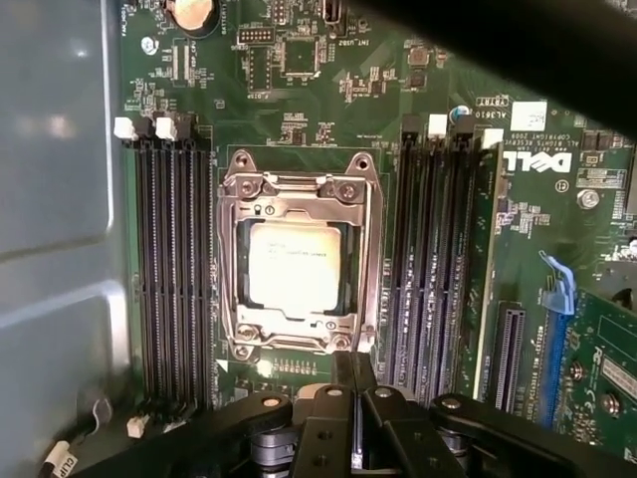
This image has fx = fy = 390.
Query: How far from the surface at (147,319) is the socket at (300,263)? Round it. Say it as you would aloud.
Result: nine centimetres
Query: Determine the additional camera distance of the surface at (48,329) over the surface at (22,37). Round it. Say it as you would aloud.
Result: two centimetres
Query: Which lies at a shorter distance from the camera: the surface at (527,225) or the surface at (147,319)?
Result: the surface at (527,225)
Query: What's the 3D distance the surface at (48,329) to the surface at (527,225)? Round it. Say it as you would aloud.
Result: twenty-one centimetres
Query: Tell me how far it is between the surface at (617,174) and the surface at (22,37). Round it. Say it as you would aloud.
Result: twenty-three centimetres
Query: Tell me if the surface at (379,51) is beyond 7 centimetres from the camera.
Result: yes
